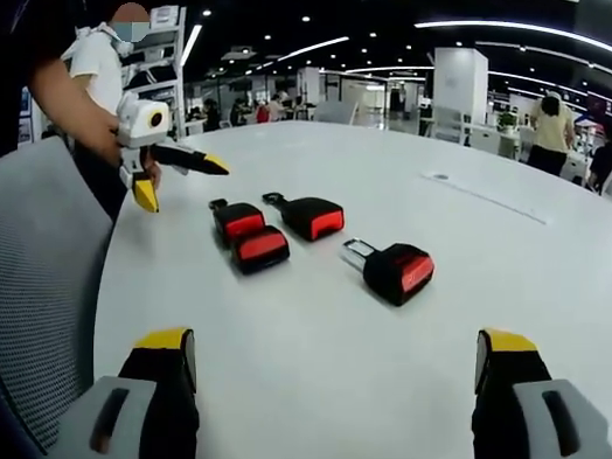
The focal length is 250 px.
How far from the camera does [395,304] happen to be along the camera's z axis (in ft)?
0.621

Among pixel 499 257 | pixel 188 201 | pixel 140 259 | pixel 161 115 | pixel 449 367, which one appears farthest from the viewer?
pixel 188 201

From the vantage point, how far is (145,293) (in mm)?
211

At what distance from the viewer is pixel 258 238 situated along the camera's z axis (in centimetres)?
23.8

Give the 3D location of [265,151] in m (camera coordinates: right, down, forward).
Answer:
(-0.135, -0.256, 0.780)

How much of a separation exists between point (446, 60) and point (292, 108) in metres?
3.443

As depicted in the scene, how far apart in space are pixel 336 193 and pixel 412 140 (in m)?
0.777

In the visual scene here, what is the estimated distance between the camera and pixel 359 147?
798 mm

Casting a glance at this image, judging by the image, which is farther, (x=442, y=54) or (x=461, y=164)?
(x=442, y=54)

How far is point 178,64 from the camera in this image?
7.171 ft

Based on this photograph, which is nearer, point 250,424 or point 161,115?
point 250,424

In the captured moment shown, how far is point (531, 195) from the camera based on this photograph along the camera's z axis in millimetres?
424

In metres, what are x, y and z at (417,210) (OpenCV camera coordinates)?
(0.172, -0.029, 0.356)

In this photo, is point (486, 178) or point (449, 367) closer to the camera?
point (449, 367)

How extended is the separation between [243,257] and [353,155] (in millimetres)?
557

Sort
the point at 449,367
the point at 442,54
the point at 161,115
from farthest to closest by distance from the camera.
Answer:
the point at 442,54 > the point at 161,115 > the point at 449,367

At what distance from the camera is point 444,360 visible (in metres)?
0.138

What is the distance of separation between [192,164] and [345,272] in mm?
270

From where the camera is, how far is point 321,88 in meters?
6.093

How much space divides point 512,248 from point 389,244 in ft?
0.597

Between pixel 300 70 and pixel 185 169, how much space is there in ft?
23.288

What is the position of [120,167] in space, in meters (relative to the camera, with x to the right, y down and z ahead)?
(-0.268, -0.087, 0.275)

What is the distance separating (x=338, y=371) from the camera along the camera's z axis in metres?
0.143
